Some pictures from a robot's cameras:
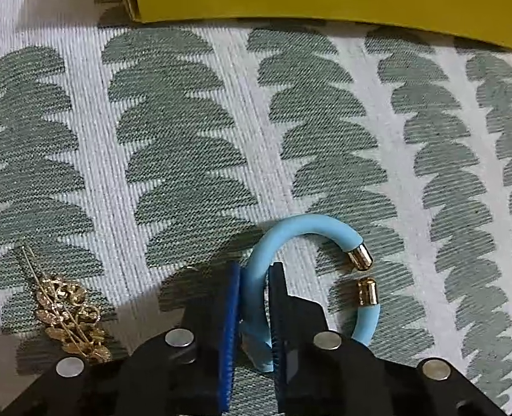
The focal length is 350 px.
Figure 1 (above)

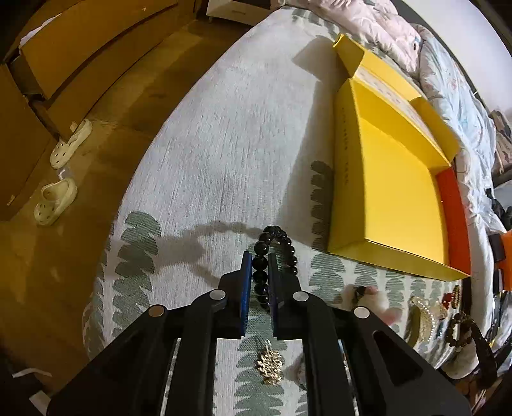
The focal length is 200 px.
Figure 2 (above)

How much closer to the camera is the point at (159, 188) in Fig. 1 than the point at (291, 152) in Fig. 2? 0.075 m.
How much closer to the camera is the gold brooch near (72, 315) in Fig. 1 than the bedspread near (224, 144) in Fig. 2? 0.086 m.
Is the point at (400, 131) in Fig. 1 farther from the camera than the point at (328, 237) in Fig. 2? Nope.
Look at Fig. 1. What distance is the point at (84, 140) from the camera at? 0.125 m.
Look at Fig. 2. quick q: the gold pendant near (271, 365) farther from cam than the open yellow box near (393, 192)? Nope.
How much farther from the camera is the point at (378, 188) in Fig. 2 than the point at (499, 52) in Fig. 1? 0.059 m.
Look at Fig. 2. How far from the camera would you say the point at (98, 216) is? 0.518 m.
